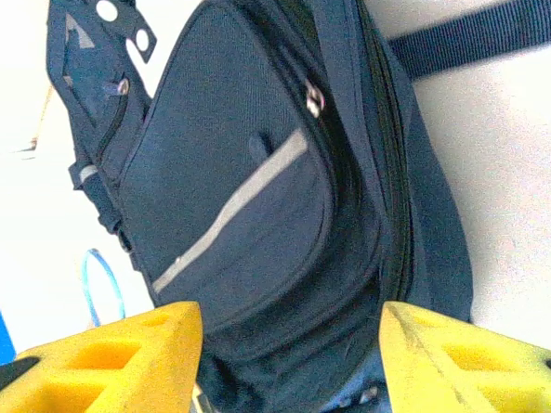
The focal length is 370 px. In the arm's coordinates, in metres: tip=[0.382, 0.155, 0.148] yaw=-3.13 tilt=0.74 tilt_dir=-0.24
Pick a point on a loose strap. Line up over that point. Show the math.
Loose strap: at (491, 19)
Going straight down, the gripper lands at: (415, 232)
Gap right in the image ≈ 0.002 m
Gap up in the image ≈ 0.085 m
Image right, in the arm's axes = (cos(yaw), sin(yaw)) = (cos(-3.13), sin(-3.13)) = (-1.000, -0.012)
Image up, in the arm's axes = (-sin(yaw), cos(yaw)) = (0.012, -1.000)
Move = gap right · image right + gap up · image up = 0.002 · (-1.000, -0.012) + 0.085 · (0.012, -1.000) = (-0.001, -0.085) m
Goal = tip + move = (0.382, 0.155) + (-0.001, -0.085) = (0.381, 0.070) m
Distance to move = √((-0.001)² + (-0.085)²) = 0.085 m
Already lined up (within 0.02 m)? 0.085 ≥ 0.02, so no
